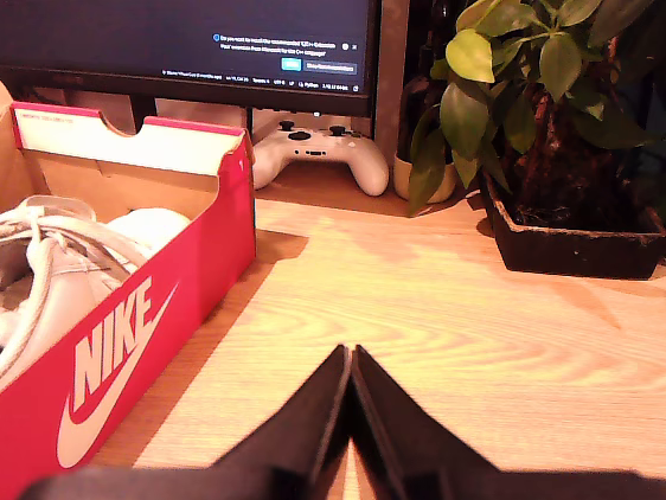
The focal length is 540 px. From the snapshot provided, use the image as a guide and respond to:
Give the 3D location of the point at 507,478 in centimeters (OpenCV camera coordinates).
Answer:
(1.8, 2.4, 5.6)

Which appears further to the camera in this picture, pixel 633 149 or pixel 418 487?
pixel 633 149

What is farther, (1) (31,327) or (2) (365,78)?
(2) (365,78)

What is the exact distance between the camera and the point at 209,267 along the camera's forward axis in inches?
14.46

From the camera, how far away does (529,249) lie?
432mm

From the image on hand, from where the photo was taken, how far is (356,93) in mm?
433

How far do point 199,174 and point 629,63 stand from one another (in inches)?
12.63

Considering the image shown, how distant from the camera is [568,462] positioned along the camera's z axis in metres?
0.28

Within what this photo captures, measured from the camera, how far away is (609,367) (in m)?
0.35

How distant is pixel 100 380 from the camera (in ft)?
0.88

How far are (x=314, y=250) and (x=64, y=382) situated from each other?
259 mm

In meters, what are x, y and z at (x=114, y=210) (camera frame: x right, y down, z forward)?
(-0.187, -0.034, 0.465)

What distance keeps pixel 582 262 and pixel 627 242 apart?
0.117ft

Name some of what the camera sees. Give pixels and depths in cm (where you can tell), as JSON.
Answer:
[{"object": "white game controller", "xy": [317, 151], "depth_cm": 58.1}, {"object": "potted plant", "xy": [548, 91]}]

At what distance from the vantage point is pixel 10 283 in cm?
31.7

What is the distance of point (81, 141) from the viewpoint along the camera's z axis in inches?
17.09

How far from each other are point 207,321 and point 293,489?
32.6 cm

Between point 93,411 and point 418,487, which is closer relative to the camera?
point 418,487
